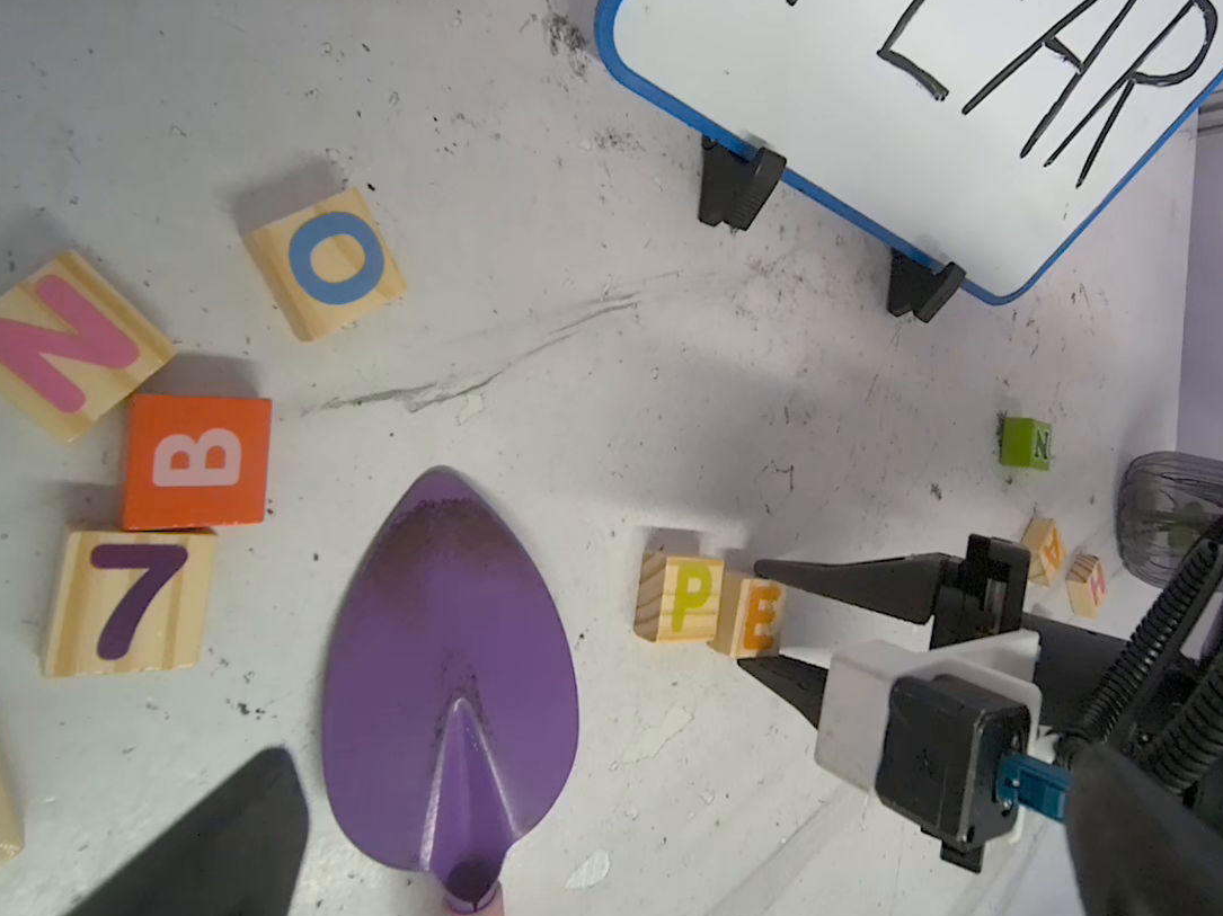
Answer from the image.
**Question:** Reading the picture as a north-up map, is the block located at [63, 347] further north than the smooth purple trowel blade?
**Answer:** yes

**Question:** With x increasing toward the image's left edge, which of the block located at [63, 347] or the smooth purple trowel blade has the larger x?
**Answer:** the block

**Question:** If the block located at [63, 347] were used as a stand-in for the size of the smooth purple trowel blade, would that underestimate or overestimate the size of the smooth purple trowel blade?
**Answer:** underestimate

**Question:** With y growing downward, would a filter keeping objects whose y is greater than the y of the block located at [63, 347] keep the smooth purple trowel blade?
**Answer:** yes

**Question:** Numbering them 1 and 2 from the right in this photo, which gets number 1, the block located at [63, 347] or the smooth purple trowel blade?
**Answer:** the smooth purple trowel blade

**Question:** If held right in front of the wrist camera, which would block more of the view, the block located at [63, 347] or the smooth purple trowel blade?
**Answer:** the smooth purple trowel blade

